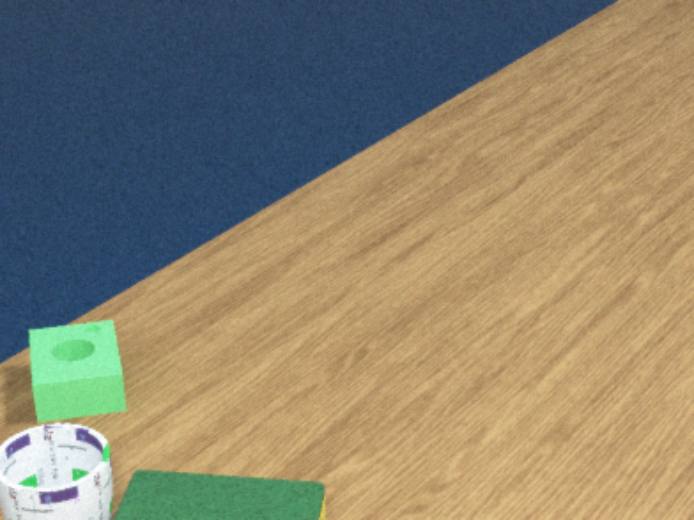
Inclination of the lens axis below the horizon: 27°
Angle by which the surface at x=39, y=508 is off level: 88°
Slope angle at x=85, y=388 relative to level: 89°
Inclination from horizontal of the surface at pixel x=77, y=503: 88°
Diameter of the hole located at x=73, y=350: 2.9 centimeters
